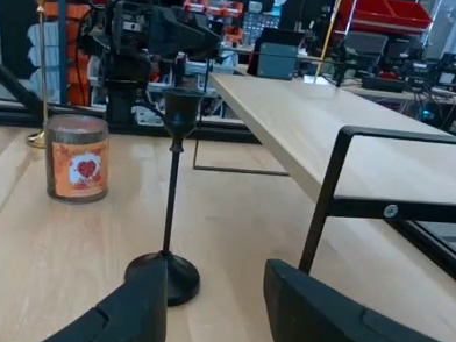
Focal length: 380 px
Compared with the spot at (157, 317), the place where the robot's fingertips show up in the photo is higher.
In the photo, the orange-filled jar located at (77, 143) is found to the left of the gripper.
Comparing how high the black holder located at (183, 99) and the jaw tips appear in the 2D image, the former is higher.
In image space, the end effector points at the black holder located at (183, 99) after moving up.
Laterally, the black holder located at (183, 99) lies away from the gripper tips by 0.7 centimetres left.
